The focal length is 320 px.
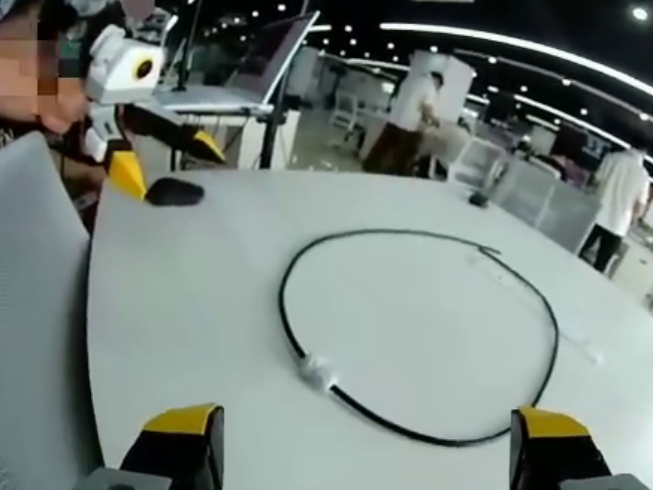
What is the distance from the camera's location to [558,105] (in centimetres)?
396.8

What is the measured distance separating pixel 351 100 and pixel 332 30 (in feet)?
5.46

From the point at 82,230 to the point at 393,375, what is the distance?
42.6 cm

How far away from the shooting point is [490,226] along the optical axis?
0.79 m

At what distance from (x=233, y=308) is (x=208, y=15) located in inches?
223.55

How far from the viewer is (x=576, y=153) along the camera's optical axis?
2.39 m

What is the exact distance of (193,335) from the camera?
0.864 feet

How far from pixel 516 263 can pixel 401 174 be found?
3.27m

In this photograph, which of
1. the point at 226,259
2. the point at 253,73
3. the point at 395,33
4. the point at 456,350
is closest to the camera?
the point at 456,350

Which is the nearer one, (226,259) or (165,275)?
(165,275)

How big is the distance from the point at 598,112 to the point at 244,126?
548.3cm

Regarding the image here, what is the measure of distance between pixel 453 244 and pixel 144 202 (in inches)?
22.54

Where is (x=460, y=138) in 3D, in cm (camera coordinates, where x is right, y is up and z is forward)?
(128.3, 105.7, 277.2)

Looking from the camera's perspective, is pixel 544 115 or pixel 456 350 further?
pixel 544 115

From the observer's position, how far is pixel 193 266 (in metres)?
0.35

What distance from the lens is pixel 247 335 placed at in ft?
0.92

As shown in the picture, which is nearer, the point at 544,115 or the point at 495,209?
the point at 495,209

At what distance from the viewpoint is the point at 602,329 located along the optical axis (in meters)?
0.43

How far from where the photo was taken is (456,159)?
2.70 metres

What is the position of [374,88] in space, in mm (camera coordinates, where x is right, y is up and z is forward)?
(755, 2648, 4874)

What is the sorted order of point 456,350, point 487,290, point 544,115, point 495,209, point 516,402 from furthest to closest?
point 544,115 > point 495,209 > point 487,290 > point 456,350 > point 516,402

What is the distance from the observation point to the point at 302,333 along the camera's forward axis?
0.30m

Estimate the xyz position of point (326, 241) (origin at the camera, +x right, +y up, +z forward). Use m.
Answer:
(0.000, 0.006, 0.478)
